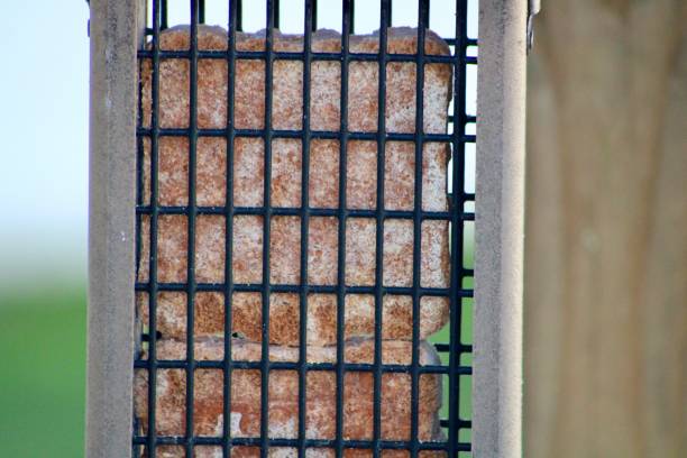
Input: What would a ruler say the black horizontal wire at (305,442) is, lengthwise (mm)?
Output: 115mm
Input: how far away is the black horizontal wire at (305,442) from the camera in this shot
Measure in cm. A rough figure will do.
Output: 56cm
